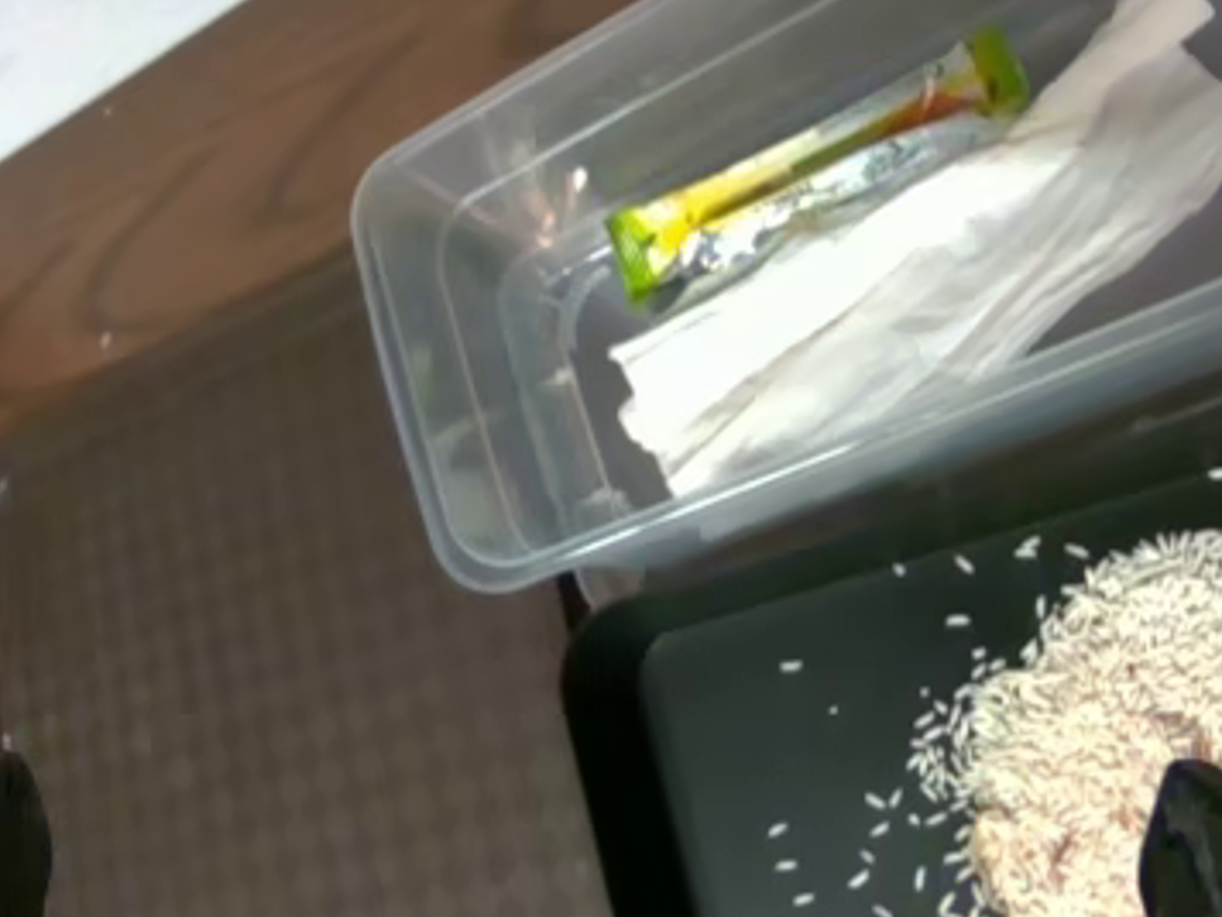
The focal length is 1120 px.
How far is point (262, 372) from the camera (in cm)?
45.6
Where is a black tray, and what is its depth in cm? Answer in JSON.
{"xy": [732, 746], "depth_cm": 35.2}
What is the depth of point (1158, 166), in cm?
31.4
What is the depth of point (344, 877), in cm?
40.0
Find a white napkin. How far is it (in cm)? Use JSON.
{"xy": [890, 303], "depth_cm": 34.0}
